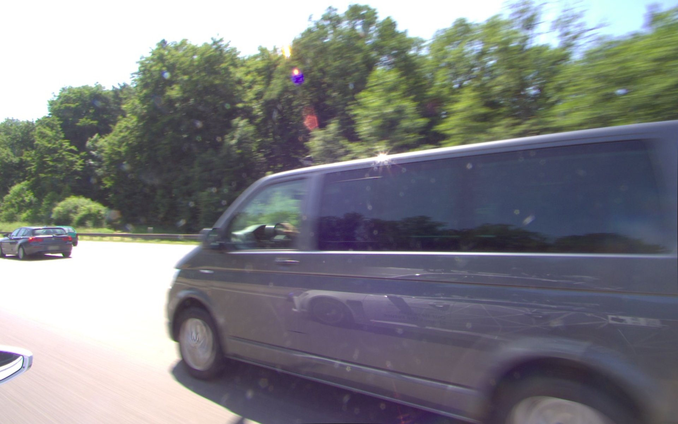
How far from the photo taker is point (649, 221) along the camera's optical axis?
1.59m

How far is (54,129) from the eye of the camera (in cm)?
6311

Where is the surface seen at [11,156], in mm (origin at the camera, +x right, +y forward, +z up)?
(-64800, 68551, 11719)

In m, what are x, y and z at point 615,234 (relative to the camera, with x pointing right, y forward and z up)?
(1.35, 1.69, -0.07)

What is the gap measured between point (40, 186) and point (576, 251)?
275 ft

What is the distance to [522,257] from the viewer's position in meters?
1.86

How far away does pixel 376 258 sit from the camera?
7.54 feet

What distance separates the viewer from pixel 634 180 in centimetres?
162

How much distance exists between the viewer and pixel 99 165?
189 ft

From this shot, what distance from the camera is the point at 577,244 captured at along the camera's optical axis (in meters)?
1.78

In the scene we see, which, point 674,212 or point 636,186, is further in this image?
point 636,186

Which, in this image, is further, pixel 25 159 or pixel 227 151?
pixel 25 159

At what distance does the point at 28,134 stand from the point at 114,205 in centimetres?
3299

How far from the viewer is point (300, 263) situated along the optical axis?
2602 millimetres

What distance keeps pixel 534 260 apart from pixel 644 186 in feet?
2.04

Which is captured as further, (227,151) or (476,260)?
(227,151)

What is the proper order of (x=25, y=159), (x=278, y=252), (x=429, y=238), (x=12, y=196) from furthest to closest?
(x=25, y=159) → (x=12, y=196) → (x=278, y=252) → (x=429, y=238)

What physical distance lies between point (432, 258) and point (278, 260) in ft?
4.15

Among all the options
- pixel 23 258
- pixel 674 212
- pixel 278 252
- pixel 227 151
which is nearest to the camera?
pixel 674 212

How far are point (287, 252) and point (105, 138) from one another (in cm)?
7825

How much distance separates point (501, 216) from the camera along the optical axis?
1.98 meters

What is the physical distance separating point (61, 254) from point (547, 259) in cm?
2114

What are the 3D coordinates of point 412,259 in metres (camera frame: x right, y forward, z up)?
(0.46, 2.17, -0.24)
